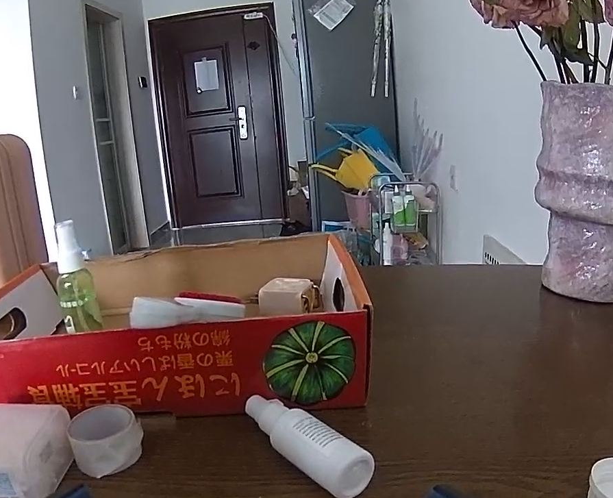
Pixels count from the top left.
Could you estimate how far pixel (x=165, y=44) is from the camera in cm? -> 451
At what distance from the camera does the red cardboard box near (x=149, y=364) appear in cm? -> 31
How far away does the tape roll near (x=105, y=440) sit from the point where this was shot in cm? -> 26
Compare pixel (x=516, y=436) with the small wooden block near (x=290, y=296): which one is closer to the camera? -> pixel (x=516, y=436)
